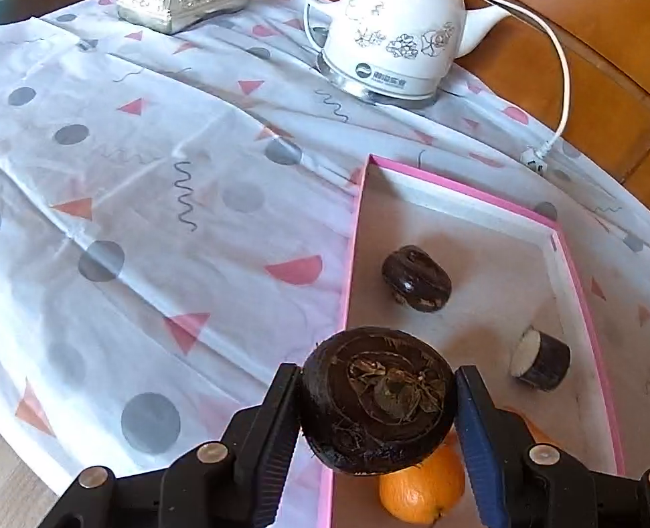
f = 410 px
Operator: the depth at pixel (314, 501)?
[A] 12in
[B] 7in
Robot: [B] 7in
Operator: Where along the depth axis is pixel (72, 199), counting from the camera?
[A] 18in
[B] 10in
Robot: [B] 10in
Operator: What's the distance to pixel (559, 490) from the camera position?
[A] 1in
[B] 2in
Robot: [B] 2in
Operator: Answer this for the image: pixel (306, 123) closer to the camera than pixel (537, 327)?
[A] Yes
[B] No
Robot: [B] No
